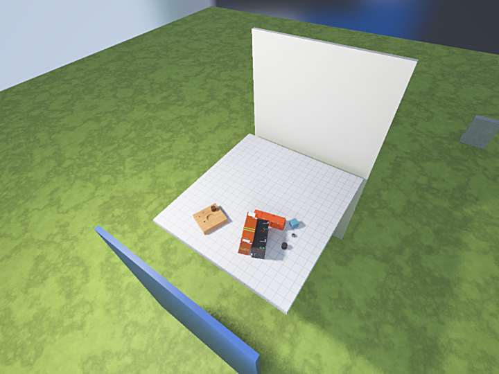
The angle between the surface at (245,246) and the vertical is 0 deg.
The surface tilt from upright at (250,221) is 79 deg.
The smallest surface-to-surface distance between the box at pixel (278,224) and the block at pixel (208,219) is 11 cm.
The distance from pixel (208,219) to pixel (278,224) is 31 cm.
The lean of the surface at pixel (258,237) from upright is 90 deg.
